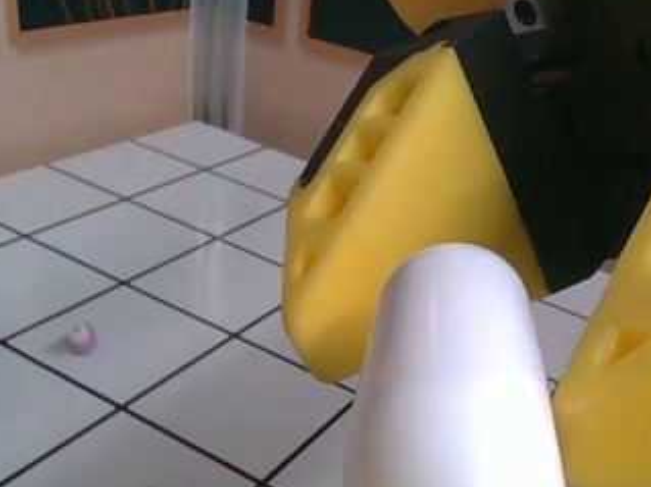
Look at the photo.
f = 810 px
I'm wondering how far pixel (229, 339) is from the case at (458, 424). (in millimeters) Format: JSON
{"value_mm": 483}
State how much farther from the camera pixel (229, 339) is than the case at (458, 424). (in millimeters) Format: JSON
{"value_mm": 475}
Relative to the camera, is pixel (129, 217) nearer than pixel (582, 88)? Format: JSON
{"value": false}
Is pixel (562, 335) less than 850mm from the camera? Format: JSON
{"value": true}
